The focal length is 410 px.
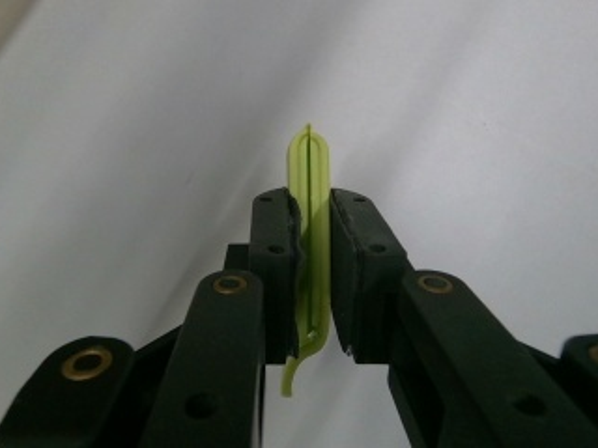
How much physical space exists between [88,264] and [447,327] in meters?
0.12

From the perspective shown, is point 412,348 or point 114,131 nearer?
point 412,348

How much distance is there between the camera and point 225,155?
0.14 meters

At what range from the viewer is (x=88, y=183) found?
14.0cm

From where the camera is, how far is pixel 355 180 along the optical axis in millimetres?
141

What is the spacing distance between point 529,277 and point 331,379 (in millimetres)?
73

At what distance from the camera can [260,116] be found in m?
0.14

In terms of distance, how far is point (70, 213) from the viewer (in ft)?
0.45

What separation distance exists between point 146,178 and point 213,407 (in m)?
0.11

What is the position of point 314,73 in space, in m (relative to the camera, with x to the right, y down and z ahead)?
(0.006, -0.055, 0.147)

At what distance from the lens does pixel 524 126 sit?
0.474 feet

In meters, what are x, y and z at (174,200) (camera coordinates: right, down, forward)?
(-0.043, -0.008, 0.139)

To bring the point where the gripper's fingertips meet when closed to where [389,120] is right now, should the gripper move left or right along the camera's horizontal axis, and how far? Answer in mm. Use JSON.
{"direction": "right", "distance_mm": 27}

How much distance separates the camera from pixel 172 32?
150 millimetres

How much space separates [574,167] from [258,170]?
109mm

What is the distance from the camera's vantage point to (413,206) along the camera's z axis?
14.0 centimetres

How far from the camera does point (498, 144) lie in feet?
0.47

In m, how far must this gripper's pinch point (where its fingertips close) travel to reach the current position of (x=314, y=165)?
0.02

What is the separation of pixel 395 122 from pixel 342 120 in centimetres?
1.8

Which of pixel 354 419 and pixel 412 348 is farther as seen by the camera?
pixel 354 419

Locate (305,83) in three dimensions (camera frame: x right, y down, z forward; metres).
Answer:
(0.002, -0.051, 0.147)

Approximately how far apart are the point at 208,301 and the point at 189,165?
0.08 metres

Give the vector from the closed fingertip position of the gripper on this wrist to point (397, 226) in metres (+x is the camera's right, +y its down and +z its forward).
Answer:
(0.028, -0.001, 0.027)

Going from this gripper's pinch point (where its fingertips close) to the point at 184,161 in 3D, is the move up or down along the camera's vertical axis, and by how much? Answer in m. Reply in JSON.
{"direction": "up", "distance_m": 0.024}

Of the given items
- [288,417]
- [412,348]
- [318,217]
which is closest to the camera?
[412,348]

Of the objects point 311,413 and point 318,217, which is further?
point 311,413

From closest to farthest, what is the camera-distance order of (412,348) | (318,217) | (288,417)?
(412,348), (318,217), (288,417)
